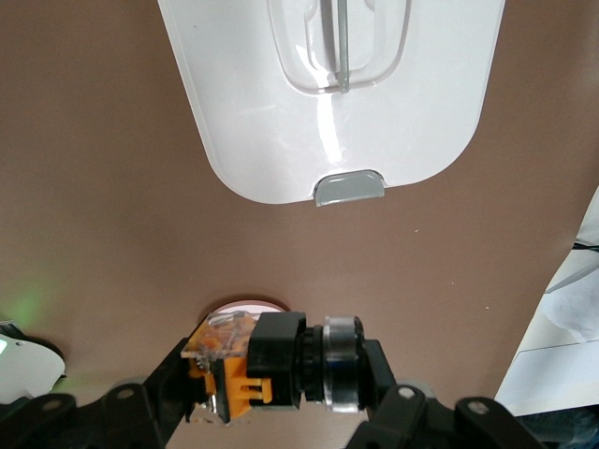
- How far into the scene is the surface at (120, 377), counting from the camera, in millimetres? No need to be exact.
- approximately 748mm
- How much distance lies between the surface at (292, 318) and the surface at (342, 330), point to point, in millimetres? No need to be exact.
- approximately 22mm
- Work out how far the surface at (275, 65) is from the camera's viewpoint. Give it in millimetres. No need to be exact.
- approximately 263mm
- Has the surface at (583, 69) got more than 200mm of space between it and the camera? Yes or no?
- yes
